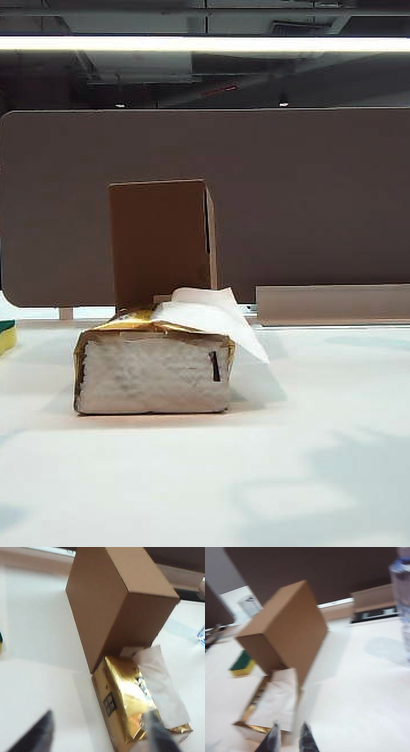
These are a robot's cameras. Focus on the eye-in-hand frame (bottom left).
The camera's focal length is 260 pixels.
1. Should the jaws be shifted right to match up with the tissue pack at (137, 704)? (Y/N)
Y.
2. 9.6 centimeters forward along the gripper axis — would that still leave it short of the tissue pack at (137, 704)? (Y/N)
Y.
